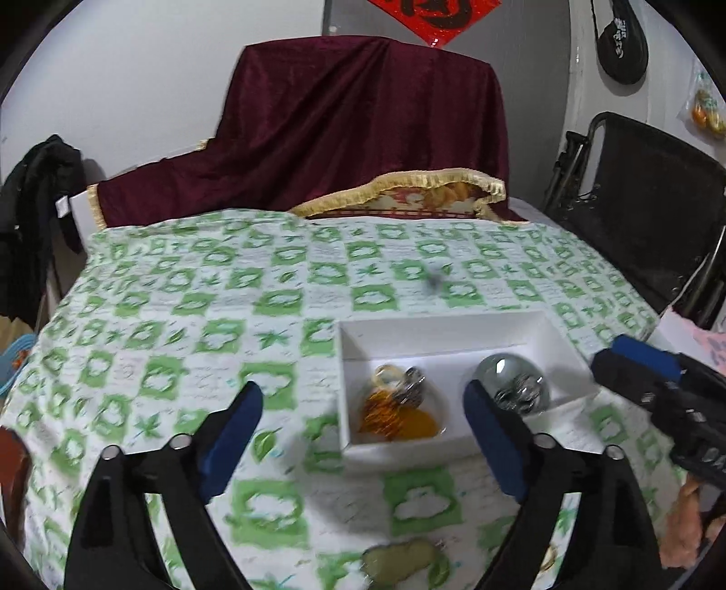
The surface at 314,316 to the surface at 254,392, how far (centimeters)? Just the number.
15.0
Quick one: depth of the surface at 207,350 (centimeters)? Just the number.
20.4
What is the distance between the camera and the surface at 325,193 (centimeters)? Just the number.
39.9
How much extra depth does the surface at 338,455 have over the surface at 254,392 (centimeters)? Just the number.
5.4
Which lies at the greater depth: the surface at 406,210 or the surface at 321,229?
surface at 406,210
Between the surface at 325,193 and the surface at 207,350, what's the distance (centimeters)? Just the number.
29.6
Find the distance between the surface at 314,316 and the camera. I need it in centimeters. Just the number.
24.9
